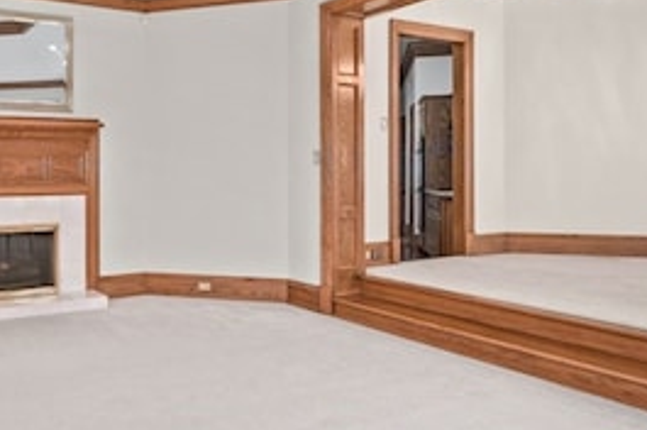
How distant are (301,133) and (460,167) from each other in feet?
8.38

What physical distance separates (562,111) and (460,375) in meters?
4.70

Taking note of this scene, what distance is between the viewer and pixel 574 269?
6639 millimetres

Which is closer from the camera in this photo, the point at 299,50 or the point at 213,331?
the point at 213,331

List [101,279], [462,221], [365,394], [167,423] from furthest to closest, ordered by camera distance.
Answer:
[462,221] → [101,279] → [365,394] → [167,423]

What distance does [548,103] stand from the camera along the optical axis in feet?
25.7

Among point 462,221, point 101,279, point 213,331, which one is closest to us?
point 213,331

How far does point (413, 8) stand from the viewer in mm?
6858

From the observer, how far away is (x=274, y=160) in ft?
18.7

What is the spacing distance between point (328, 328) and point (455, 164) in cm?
333

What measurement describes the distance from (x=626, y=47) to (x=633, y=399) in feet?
17.2

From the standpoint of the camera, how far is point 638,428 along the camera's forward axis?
3288 millimetres

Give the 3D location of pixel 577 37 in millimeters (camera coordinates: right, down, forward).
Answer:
(2595, -1941, 7771)

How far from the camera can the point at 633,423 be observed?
3.35 meters

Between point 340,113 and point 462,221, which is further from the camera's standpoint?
point 462,221

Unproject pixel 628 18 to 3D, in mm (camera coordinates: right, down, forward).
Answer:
(3087, -2123, 7771)

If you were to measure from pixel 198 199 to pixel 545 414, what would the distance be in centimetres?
335

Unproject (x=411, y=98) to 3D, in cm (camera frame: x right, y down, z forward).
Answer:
(119, -179, 1038)

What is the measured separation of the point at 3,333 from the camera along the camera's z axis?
429cm

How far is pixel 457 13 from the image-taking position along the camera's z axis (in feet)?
24.0

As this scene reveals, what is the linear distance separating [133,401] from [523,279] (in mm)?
3750

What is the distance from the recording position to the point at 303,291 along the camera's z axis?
18.3 feet

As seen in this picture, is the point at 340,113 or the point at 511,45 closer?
the point at 340,113
